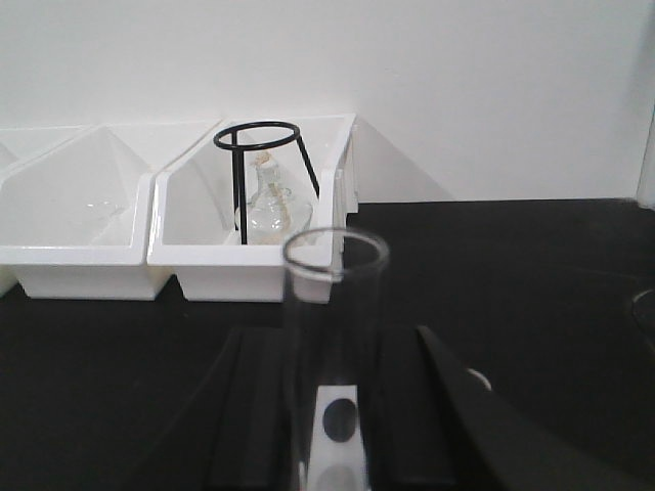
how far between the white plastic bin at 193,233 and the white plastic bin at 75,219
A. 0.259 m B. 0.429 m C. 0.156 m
C
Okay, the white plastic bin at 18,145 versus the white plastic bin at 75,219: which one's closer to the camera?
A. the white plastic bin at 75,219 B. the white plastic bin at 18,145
A
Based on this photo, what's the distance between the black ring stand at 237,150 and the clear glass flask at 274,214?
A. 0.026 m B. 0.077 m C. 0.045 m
B
